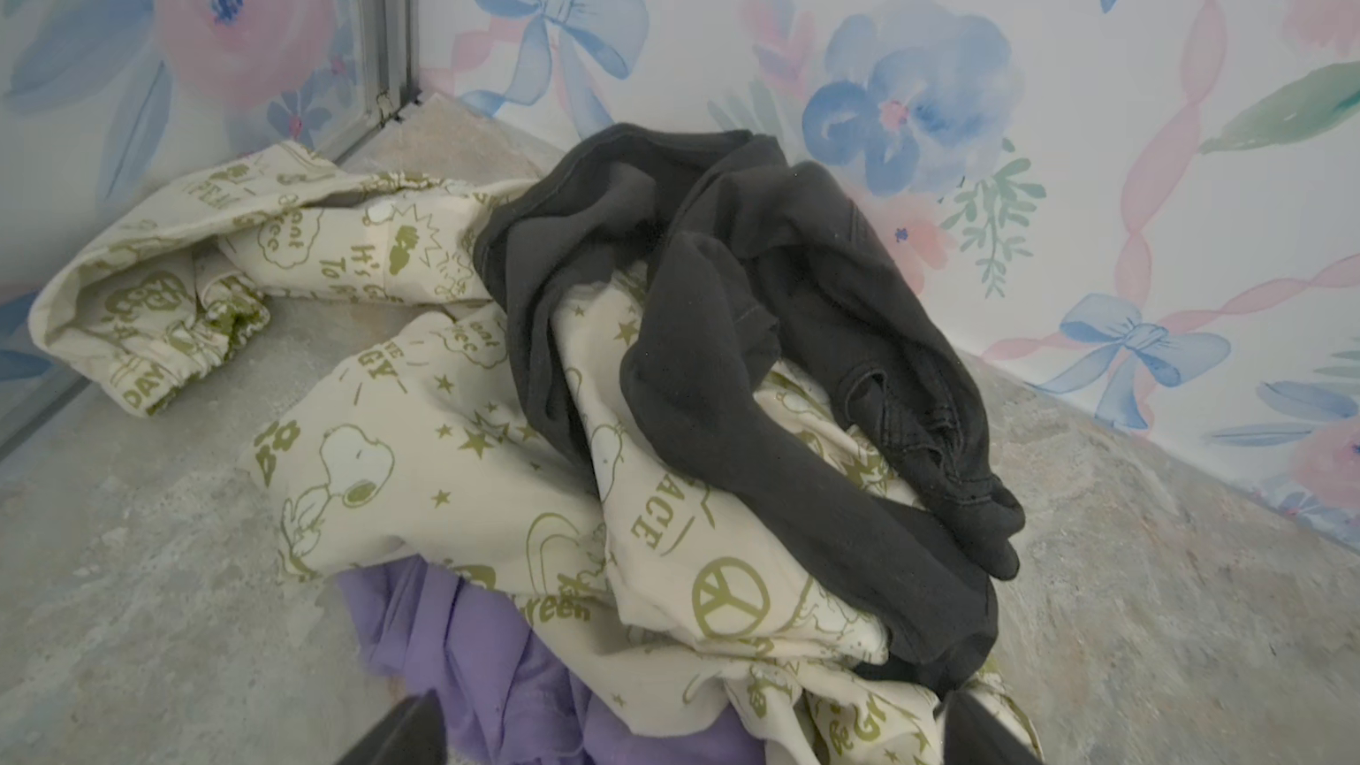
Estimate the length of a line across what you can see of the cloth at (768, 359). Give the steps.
True size ≈ 30.1 cm
Endpoints: (518, 199), (1023, 523)
Apparent size = √((1023 − 518)² + (523 − 199)²) = 600 px
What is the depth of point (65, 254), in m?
0.309
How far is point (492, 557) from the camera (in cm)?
24.1
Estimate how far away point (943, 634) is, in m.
0.262
